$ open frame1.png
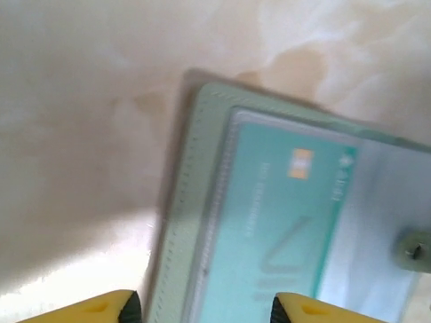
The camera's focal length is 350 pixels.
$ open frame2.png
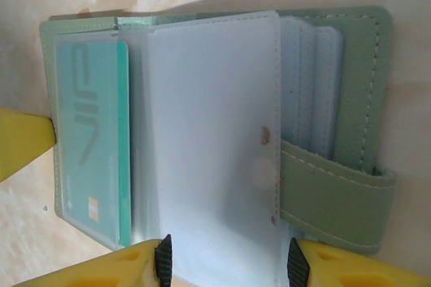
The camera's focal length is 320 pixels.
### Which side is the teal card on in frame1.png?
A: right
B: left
A

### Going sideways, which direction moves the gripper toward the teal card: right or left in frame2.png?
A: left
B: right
A

